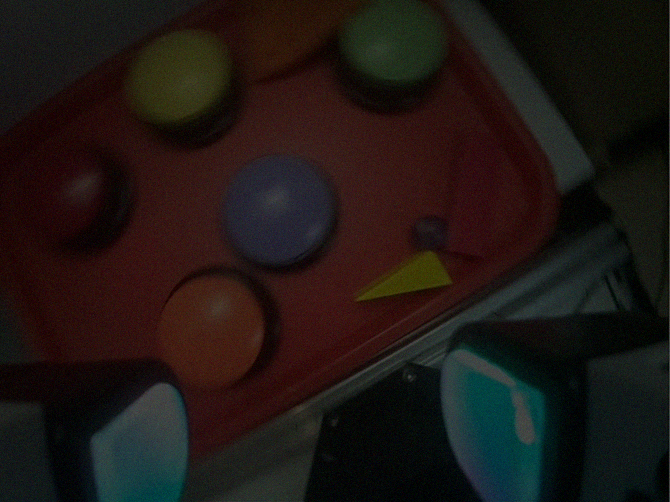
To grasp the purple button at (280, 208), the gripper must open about 7.9 centimeters.
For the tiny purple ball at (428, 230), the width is 2.4 centimeters.
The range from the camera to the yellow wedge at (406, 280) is 23.1 centimeters.
